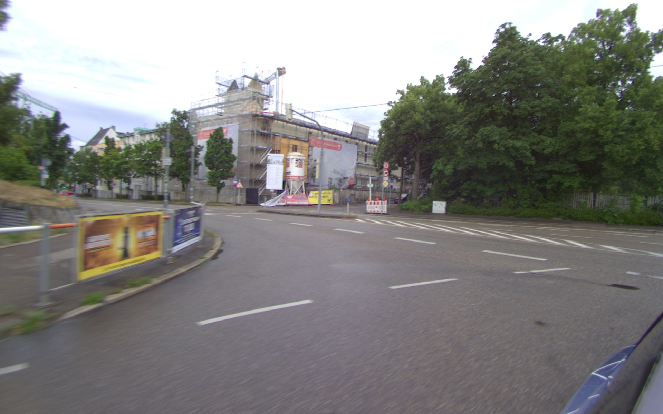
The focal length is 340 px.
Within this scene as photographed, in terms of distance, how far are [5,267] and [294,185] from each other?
3870cm

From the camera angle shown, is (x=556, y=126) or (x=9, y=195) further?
(x=556, y=126)

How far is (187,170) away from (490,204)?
124ft

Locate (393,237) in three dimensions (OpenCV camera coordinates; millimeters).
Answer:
(2152, 1091, 11160)

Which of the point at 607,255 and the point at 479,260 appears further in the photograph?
the point at 607,255

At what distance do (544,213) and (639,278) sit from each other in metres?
21.9

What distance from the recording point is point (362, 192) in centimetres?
5238

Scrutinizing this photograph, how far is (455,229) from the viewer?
1420cm

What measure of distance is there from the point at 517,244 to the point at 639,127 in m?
17.3

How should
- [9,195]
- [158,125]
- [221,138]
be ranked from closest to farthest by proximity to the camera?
[9,195]
[221,138]
[158,125]

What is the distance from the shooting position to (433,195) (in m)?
32.7

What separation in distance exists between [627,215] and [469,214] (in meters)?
9.66

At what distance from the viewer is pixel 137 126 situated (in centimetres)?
6933

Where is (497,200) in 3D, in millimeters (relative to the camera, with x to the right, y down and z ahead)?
(14644, -203, 29464)

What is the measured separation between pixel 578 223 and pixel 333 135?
40.8 meters

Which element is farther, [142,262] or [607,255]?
[607,255]

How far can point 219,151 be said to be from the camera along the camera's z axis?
41369 mm

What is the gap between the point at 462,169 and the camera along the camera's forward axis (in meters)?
28.6

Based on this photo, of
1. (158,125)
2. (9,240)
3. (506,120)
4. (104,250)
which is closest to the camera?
(104,250)

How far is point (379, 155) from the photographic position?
3577cm

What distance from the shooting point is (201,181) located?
50957mm

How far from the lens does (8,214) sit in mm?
8807

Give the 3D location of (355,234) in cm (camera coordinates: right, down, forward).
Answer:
(99, 104, 1184)
